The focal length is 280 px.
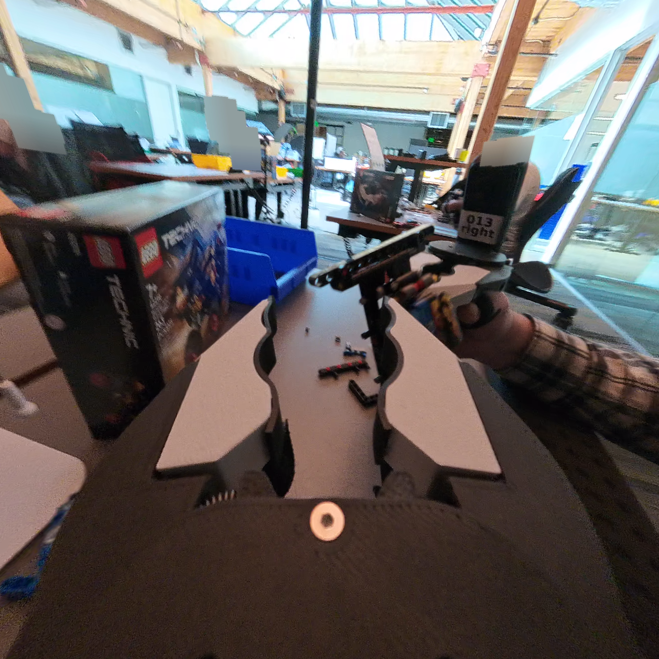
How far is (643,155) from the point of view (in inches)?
108.32

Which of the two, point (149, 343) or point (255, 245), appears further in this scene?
point (255, 245)

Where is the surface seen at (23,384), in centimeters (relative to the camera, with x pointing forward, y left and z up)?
(29.4, 32.6, -5.9)

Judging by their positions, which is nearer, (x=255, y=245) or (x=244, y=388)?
(x=244, y=388)

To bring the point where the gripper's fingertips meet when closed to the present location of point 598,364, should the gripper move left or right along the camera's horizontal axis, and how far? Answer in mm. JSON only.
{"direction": "right", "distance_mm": 283}

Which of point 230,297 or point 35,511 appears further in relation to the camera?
point 230,297

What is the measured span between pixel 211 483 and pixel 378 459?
229 mm

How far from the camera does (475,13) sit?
421.0cm

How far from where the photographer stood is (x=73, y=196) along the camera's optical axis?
101.73 inches

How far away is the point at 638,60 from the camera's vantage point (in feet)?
10.41

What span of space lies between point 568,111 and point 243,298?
19.039 ft

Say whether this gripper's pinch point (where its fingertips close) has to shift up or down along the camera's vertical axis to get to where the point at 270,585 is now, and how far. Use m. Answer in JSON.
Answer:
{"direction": "down", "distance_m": 0.054}

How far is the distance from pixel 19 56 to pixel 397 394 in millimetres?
7241

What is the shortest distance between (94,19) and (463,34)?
20.962 feet

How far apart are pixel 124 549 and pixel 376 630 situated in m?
0.04

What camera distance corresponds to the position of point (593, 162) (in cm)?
304.4

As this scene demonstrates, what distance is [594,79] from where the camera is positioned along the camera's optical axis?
145.65 inches

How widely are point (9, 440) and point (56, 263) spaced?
0.18 metres

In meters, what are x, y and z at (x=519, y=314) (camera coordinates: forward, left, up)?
(0.305, -0.210, 0.016)

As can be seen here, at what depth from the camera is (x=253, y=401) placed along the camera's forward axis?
0.08 meters

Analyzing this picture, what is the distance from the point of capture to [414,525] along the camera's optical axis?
4.9 centimetres

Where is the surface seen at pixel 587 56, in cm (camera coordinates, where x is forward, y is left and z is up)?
(349.3, -326.3, 345.0)

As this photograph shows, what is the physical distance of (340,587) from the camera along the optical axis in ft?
0.14

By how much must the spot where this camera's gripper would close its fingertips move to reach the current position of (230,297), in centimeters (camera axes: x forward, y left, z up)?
(34.9, 18.0, 4.2)

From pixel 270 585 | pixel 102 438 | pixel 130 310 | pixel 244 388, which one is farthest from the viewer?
pixel 102 438

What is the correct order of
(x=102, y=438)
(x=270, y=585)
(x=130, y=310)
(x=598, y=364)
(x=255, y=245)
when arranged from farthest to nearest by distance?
1. (x=255, y=245)
2. (x=598, y=364)
3. (x=102, y=438)
4. (x=130, y=310)
5. (x=270, y=585)

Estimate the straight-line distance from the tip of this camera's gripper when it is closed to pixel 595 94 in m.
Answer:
5.26
